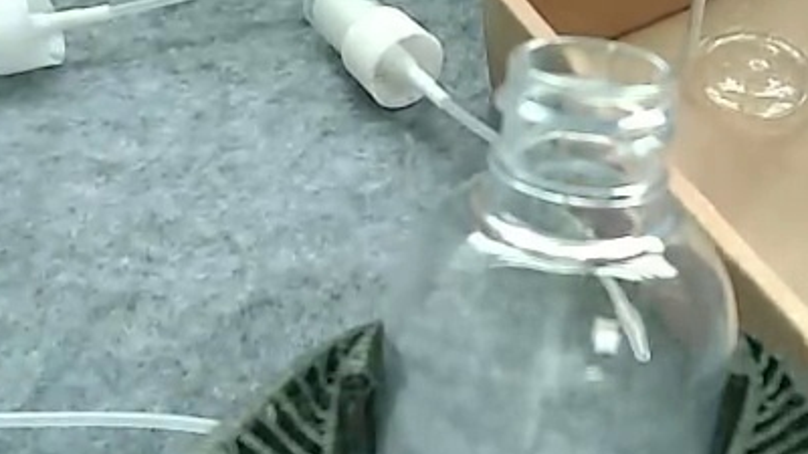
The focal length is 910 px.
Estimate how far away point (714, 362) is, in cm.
11.1
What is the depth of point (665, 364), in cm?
10.6
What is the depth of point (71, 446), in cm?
19.1
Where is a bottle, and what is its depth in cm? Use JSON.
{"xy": [562, 313], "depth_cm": 10.4}
